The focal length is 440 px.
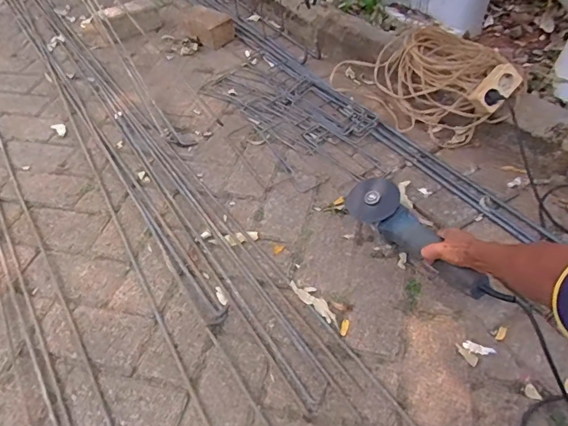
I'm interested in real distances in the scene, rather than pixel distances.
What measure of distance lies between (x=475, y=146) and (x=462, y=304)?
1.478ft

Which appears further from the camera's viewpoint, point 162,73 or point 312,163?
point 162,73

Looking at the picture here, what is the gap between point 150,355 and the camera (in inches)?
28.68

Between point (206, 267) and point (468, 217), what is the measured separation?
0.53 metres

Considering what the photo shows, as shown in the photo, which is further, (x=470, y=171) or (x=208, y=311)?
(x=470, y=171)

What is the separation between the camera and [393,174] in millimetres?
982

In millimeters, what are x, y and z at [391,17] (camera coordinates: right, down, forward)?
(349, -637, 1413)

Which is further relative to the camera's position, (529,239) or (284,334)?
(529,239)

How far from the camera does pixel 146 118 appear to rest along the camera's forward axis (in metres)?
1.17

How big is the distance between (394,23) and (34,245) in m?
1.19

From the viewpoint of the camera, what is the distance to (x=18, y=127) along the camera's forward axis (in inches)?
46.01

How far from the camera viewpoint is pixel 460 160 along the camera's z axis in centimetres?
99.5

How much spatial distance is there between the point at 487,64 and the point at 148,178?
852 millimetres

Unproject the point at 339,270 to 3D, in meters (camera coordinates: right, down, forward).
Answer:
(0.106, 0.108, 0.821)

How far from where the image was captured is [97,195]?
3.259 ft

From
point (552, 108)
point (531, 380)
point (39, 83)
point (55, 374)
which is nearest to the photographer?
point (531, 380)

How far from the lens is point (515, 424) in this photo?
60.6 centimetres

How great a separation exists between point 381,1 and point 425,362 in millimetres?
1212

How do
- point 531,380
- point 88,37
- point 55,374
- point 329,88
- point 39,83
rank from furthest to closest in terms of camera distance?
point 88,37 → point 39,83 → point 329,88 → point 55,374 → point 531,380

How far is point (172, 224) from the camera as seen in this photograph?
0.92 metres

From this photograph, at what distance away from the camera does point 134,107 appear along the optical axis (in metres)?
1.21

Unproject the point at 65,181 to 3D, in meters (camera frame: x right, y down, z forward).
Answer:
(-0.512, -0.074, 1.032)

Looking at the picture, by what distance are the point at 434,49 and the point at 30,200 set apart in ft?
3.41
